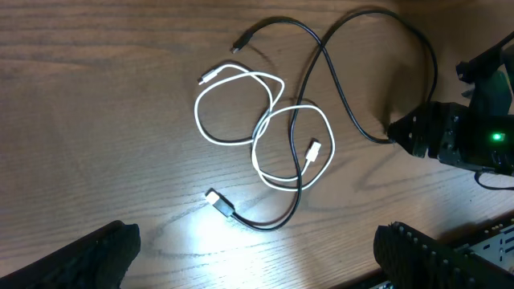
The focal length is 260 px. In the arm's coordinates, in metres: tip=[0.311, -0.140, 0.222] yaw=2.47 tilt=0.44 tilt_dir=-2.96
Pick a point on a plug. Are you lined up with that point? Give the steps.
Plug: pixel (217, 200)
Spot straight below the gripper: (201, 149)
Offset right in the image: about 0.019 m
Offset up in the image: about -0.065 m
Image right, in the arm's axes = (cos(yaw), sin(yaw)) = (cos(2.47), sin(2.47)) = (-0.783, 0.622)
Image up, in the arm's axes = (-sin(yaw), cos(yaw)) = (-0.622, -0.783)
Move = offset right * image right + offset up * image up = 0.019 * (-0.783, 0.622) + (-0.065) * (-0.622, -0.783) = (0.026, 0.063) m
Goal = tip + move = (0.311, -0.140) + (0.026, 0.063) = (0.337, -0.077) m
Length of the move = sqrt(0.026^2 + 0.063^2) = 0.068 m
Lined up (within 0.02 m)? 0.068 >= 0.02, so no
